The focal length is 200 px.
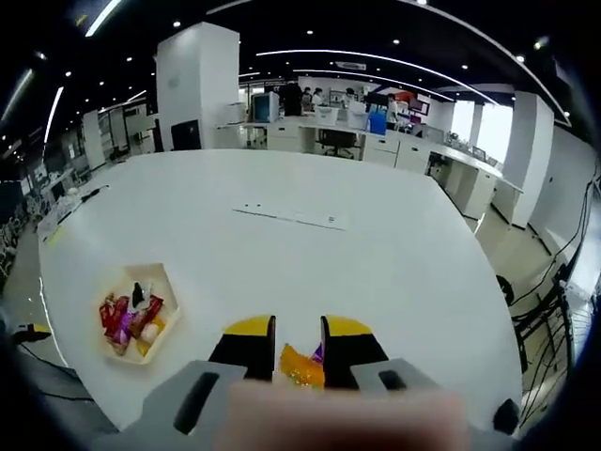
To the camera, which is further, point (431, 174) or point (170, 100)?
point (431, 174)

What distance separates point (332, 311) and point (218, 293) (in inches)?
7.49

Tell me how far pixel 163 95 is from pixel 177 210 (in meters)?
3.204

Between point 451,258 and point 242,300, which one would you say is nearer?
point 242,300

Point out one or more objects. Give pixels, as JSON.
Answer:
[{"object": "orange snack packet", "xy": [299, 366]}]

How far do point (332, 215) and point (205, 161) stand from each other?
774 millimetres

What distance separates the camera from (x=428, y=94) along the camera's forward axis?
4842 millimetres

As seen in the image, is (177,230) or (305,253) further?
(177,230)

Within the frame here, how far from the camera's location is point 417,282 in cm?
32.6

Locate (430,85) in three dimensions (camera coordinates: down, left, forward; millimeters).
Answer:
(-4948, -4593, 4373)

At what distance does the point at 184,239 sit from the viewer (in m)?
0.412

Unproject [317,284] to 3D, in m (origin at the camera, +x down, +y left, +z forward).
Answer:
(0.096, -0.034, 0.331)

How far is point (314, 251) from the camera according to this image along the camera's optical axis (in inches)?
15.65

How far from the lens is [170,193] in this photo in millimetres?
611

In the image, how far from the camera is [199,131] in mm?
2402

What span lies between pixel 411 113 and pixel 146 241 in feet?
18.254

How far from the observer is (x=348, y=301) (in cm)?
30.1

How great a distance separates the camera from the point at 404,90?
5229 millimetres
